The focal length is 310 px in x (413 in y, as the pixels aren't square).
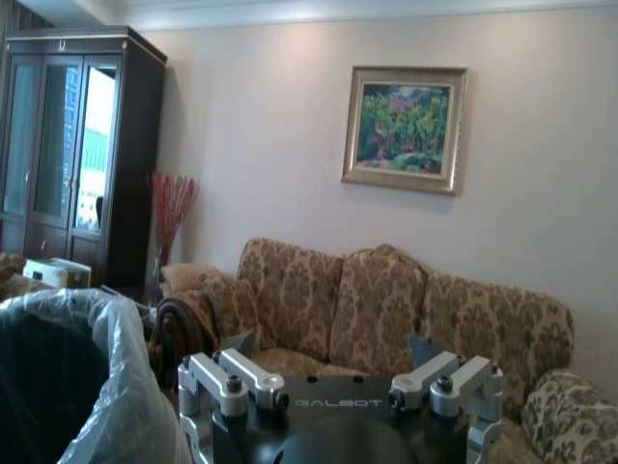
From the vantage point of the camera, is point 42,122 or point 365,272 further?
point 42,122

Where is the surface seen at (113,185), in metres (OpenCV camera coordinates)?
(-1.625, -0.320, 2.571)

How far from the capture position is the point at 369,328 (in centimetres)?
192.4

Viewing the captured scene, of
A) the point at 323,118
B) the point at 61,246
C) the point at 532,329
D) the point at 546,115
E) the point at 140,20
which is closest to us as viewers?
the point at 532,329

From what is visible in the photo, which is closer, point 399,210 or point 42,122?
point 399,210

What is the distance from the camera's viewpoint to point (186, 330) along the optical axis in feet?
5.496

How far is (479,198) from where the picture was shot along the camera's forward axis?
207.4 cm

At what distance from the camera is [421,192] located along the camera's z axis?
7.203 feet

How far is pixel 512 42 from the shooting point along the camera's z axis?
205.0cm

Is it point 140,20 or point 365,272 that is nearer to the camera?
point 365,272

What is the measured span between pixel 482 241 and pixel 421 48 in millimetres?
1101

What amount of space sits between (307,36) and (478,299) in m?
1.928

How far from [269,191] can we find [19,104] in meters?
2.744

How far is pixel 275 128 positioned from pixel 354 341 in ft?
4.708

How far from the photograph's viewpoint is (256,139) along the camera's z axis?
2.633m

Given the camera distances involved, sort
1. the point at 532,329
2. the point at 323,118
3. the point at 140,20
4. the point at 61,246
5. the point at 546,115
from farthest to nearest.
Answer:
the point at 140,20 → the point at 61,246 → the point at 323,118 → the point at 546,115 → the point at 532,329

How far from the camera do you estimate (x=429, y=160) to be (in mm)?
2181

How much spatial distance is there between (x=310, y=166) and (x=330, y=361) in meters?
1.121

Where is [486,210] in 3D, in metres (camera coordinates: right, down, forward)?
(1.156, -0.132, 2.057)

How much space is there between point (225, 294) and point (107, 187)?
1502 millimetres

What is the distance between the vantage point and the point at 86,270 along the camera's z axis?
7.748 ft

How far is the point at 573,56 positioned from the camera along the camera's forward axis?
193.7 cm

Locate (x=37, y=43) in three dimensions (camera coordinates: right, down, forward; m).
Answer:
(-2.583, -1.371, 2.953)
